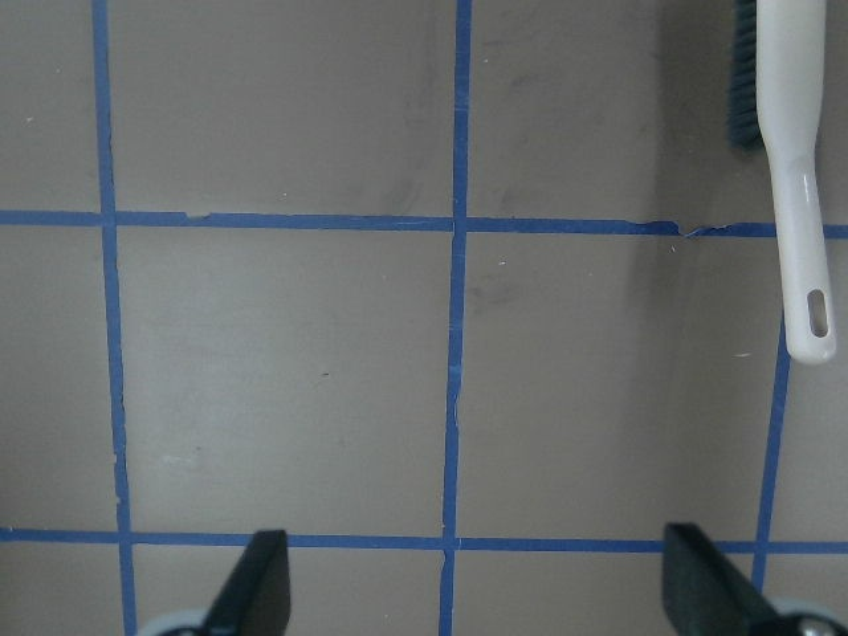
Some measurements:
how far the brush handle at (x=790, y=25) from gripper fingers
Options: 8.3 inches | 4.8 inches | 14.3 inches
14.3 inches
